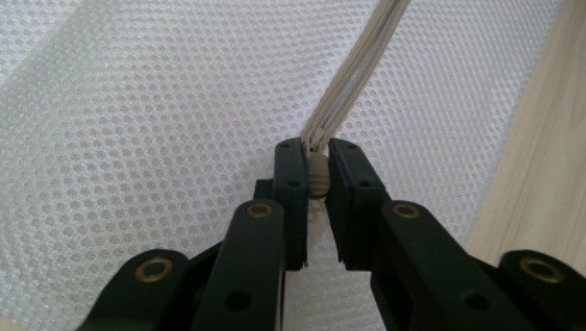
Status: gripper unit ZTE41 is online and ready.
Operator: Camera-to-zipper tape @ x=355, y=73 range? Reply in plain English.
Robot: The zipper tape @ x=355, y=73 sits 142 millimetres from the camera.
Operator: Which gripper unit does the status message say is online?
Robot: The status message says unit ZTE41 is online.
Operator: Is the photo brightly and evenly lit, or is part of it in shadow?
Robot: The lighting is uneven, with the upper left brighter and the lower part in dimmer shade.
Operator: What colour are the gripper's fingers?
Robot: Black
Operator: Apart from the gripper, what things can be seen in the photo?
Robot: There is a piece of mesh fabric with a zipper, lying on a wood-grain surface.
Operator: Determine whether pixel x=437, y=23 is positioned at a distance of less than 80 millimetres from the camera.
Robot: Nope
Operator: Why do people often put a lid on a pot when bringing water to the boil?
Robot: A lid traps heat and steam, so the water boils faster.
